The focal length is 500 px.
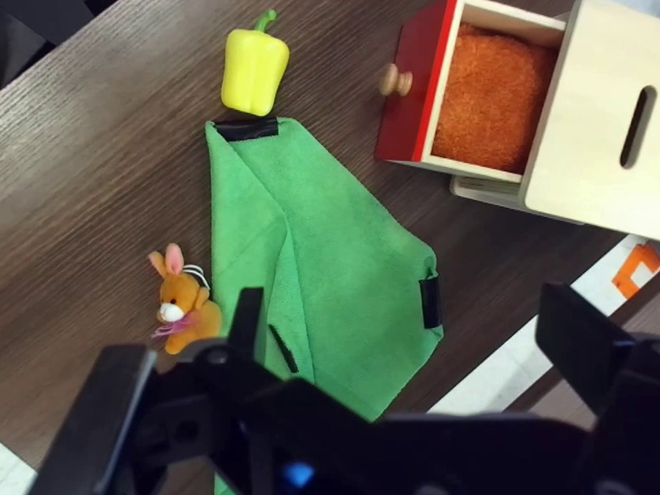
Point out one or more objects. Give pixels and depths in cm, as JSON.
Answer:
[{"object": "doll", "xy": [189, 313], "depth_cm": 38.8}, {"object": "green cloth", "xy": [354, 274], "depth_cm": 43.7}]

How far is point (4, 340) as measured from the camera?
381 mm

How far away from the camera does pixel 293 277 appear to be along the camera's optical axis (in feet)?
1.342

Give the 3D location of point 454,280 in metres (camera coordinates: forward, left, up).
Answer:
(0.471, -0.115, -0.031)

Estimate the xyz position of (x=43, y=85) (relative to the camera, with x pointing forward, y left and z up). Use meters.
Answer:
(0.354, 0.203, 0.115)

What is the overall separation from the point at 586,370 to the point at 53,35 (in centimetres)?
80.9

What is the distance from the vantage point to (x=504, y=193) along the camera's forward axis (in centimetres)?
40.2

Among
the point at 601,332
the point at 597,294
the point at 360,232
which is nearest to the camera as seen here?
the point at 601,332

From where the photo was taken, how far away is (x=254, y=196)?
399 millimetres

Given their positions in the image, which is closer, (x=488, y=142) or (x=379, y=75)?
(x=488, y=142)

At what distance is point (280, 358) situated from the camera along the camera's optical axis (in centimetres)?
42.5

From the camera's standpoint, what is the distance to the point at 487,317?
489 millimetres

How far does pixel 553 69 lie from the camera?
343 mm

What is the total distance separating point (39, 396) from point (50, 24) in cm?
54.1

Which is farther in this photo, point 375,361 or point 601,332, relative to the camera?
point 375,361

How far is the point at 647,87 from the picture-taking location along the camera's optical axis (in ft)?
1.163

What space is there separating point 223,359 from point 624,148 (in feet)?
1.193

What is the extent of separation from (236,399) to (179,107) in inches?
13.04
